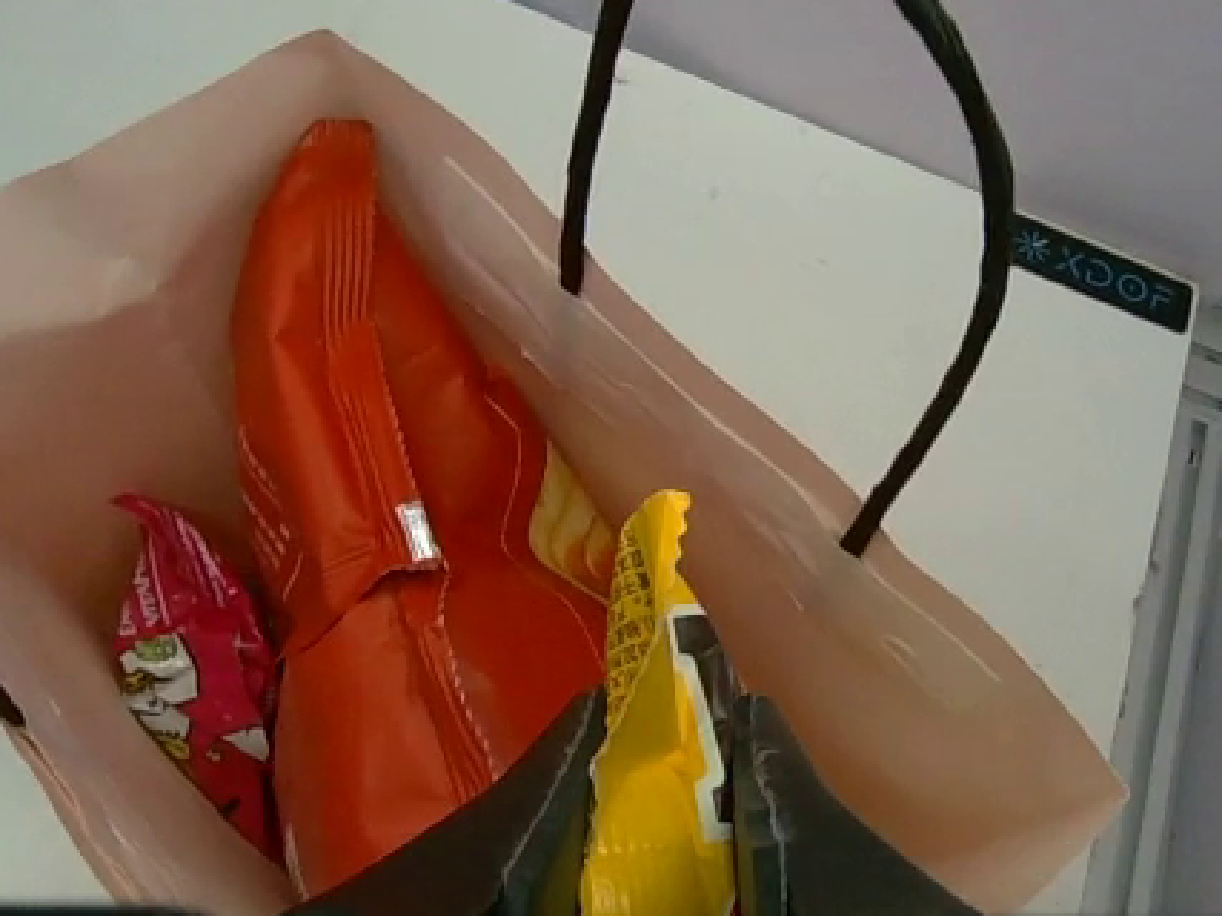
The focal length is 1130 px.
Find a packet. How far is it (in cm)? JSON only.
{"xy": [659, 911], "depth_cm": 10.1}
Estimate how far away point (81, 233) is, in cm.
20.9
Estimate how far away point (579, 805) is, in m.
0.107
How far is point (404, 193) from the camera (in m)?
0.233
